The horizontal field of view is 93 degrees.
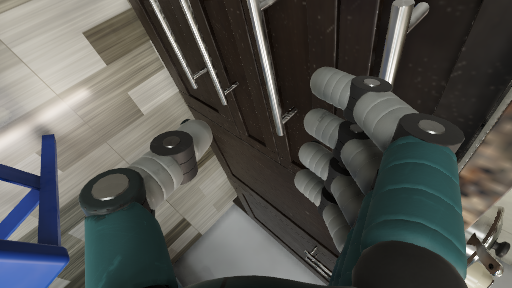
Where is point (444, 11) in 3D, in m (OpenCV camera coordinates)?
(0.134, -0.094, 0.175)

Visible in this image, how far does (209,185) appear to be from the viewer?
129.3 centimetres

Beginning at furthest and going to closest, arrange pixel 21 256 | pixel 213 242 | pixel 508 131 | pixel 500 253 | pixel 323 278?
pixel 213 242, pixel 323 278, pixel 500 253, pixel 21 256, pixel 508 131

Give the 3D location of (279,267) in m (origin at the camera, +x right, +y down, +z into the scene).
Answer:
(0.119, 0.626, 1.244)

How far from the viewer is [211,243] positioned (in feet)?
4.600

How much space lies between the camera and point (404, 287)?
39 mm

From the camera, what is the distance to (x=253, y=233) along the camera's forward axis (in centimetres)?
138.7

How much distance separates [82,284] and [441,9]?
1.355 metres

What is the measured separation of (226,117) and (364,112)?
53.2 centimetres

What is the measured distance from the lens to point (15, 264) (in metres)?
0.345

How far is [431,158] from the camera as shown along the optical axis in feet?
0.205

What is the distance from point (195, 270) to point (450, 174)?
58.32 inches

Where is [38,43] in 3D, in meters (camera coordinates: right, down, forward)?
(-0.531, -0.245, 0.599)

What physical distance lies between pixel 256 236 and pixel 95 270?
138.7 centimetres

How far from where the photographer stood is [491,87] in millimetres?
178

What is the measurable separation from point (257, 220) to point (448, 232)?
1.332 m

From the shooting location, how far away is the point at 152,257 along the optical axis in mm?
76

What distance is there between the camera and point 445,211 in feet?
0.165

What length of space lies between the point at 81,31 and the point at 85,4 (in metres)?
0.068

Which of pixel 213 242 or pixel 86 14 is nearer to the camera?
pixel 86 14

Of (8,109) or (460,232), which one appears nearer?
(460,232)

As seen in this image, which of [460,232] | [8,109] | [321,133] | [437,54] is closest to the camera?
[460,232]

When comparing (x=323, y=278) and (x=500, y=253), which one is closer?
(x=500, y=253)
